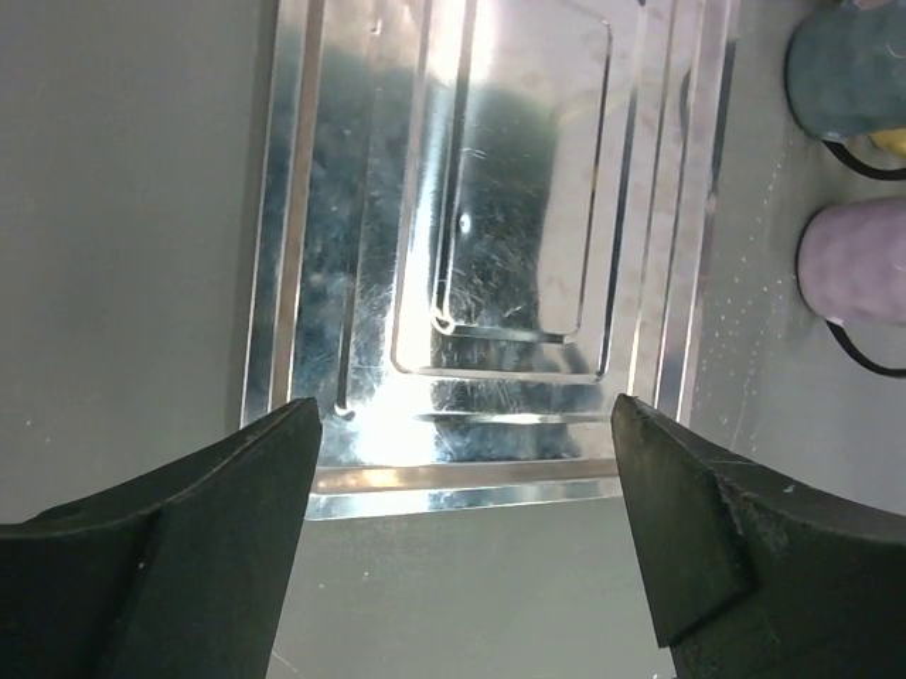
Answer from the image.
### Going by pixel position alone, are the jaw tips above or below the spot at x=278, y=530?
above

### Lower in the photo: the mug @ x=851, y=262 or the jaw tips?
the jaw tips

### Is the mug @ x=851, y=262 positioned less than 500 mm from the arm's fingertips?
yes

